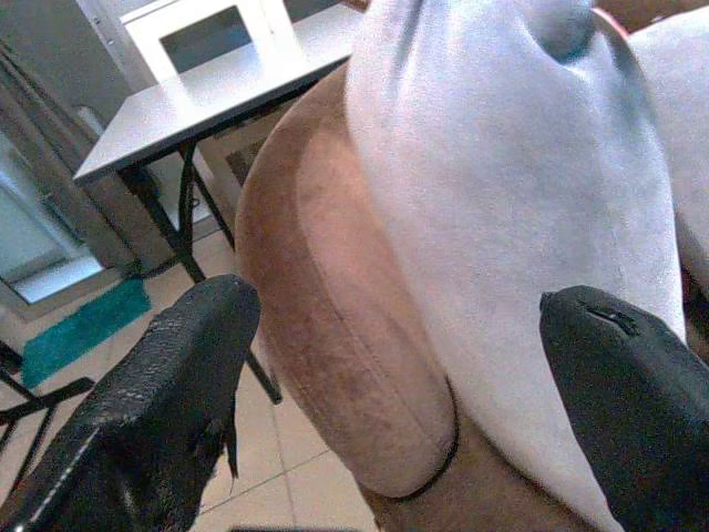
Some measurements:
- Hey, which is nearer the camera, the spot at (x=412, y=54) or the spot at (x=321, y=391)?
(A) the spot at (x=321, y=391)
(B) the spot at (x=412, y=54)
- (B)
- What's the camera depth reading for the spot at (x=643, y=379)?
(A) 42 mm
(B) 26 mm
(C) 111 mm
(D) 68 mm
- (D)
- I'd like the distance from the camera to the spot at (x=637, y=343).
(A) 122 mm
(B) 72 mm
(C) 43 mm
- (B)
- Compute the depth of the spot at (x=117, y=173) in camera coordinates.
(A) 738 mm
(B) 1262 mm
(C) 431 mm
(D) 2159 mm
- (A)
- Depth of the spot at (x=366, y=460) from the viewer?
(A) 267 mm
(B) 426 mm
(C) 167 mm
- (B)
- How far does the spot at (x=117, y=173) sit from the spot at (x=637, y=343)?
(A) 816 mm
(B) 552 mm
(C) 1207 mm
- (A)
